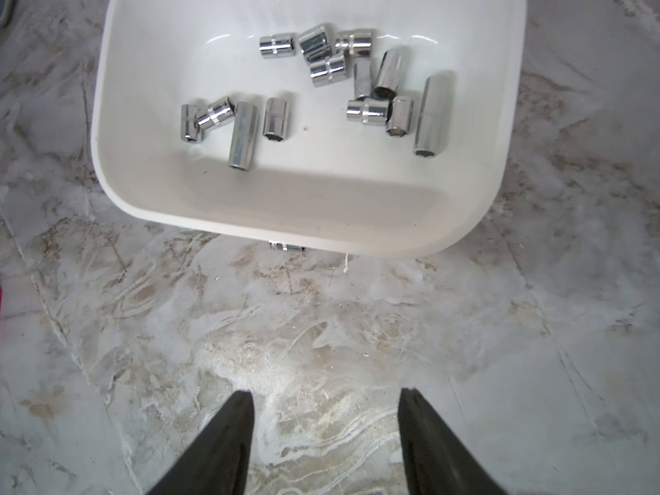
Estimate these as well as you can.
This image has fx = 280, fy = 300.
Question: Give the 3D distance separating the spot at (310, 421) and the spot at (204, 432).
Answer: 6.6 in.

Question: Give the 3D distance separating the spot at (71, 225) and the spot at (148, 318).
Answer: 4.7 in.

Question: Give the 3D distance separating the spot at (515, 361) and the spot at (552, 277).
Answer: 2.3 in.

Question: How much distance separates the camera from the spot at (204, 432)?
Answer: 2.9 in.

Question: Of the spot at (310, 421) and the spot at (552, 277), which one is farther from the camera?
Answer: The spot at (310, 421).

